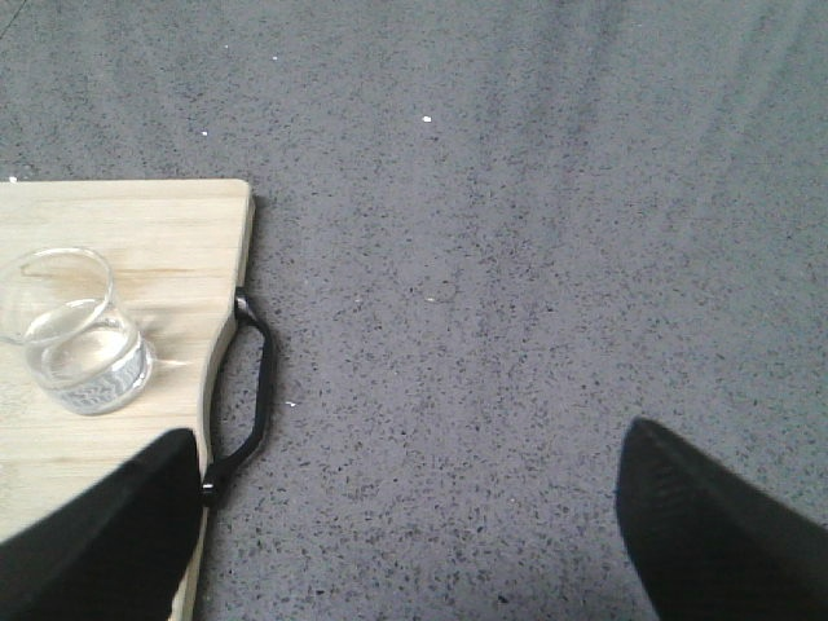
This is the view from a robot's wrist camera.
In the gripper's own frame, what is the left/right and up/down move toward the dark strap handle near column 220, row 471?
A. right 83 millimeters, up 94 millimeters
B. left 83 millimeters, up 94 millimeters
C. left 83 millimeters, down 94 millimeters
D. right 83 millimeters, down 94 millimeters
C
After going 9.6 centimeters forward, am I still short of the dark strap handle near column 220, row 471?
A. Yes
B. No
A
